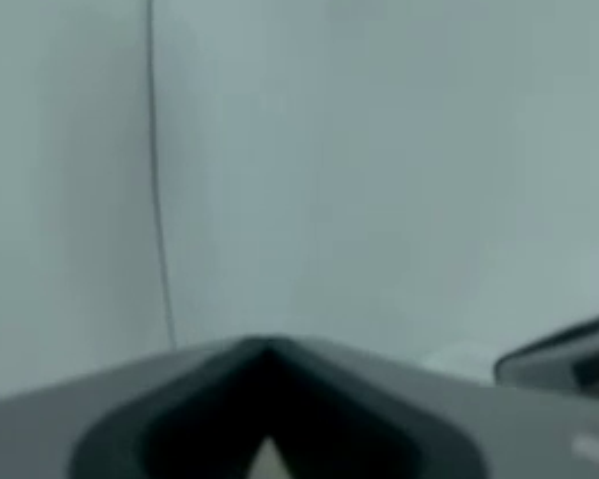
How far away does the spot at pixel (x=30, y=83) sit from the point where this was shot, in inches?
13 inches.
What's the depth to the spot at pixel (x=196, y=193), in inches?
27 inches.
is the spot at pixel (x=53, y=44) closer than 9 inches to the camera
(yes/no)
No.
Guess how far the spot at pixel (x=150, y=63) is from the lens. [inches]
19 inches.
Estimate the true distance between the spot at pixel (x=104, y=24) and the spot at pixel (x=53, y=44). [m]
0.09 metres.
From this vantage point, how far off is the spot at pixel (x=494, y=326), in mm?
994 millimetres.
